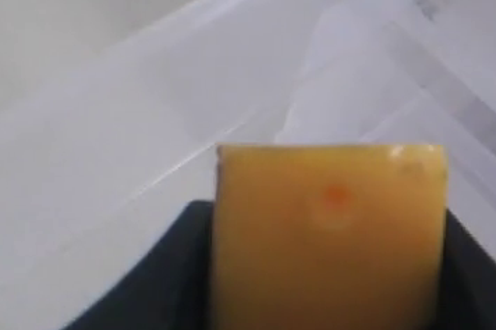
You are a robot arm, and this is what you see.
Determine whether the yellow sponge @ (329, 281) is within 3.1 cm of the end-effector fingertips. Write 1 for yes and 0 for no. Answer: 1
